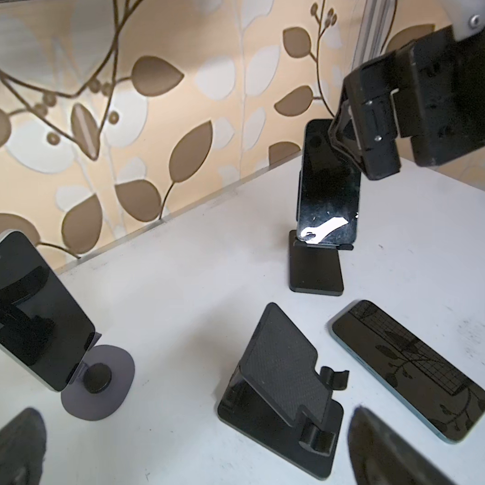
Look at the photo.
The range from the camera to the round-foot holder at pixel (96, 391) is 34.9 cm.
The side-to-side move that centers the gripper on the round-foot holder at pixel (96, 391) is 11.2 cm left.
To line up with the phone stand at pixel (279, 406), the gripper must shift right.
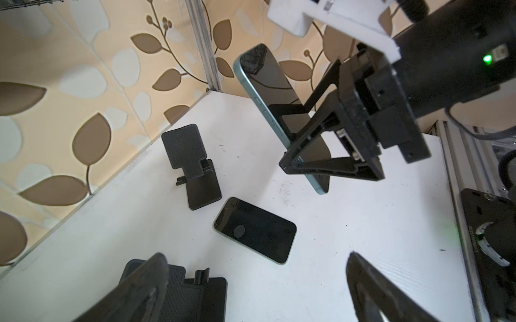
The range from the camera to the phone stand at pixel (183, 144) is 34.6 cm.
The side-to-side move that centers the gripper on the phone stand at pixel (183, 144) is 13.8 cm left.
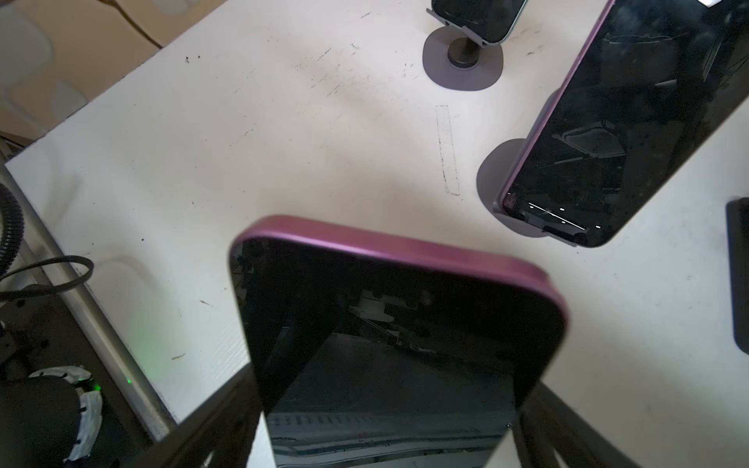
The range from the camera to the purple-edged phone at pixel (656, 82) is 12.5 cm.
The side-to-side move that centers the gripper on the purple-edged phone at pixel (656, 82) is 13.2 cm right.
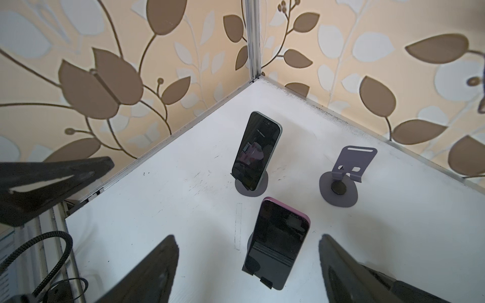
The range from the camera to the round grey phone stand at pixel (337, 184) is 39.9 cm.
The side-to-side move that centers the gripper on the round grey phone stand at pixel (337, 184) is 21.2 cm right.
